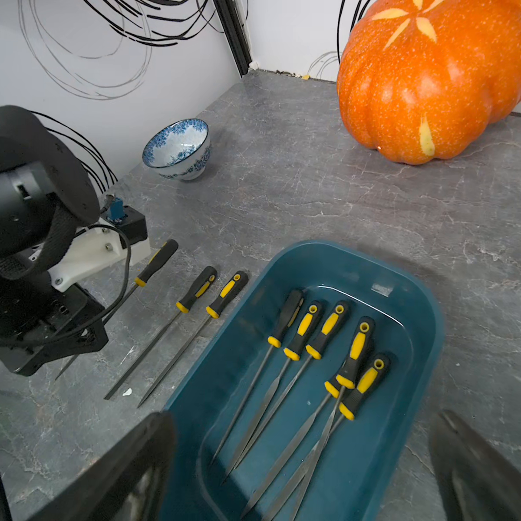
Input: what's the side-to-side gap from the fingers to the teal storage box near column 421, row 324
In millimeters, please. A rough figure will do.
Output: 104 millimetres right.
